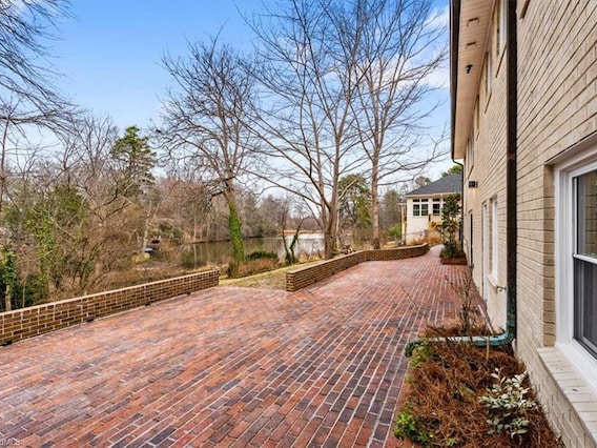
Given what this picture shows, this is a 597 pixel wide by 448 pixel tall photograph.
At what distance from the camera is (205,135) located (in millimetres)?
14330

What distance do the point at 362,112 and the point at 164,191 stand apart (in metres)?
9.77

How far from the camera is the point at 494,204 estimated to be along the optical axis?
5557mm

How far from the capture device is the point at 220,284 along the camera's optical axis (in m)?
10.1

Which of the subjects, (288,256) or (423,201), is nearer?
(288,256)

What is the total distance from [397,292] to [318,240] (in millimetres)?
17918

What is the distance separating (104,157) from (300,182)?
7.37 metres

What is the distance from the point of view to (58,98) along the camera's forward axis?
6.13m

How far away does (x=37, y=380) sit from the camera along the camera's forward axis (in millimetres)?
3865

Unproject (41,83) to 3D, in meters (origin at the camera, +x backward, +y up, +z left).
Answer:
(-5.78, 2.33, 4.25)

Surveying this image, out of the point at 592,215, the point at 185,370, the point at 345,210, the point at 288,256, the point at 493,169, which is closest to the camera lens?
the point at 592,215

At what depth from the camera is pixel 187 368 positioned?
4079 millimetres

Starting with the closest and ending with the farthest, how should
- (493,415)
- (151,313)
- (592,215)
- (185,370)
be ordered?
(592,215), (493,415), (185,370), (151,313)

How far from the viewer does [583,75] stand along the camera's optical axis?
69.1 inches

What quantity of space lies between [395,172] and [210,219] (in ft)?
46.8

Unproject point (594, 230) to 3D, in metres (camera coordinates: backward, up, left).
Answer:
(-2.00, -0.04, -1.82)

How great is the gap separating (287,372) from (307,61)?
40.0 ft

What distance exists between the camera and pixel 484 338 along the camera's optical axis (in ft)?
12.1

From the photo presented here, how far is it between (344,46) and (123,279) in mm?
11969

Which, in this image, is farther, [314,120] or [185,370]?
[314,120]

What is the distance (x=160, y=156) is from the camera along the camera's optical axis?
554 inches

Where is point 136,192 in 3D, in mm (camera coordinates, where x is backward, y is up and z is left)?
(-13384, 1209, 6286)

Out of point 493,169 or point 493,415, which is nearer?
point 493,415
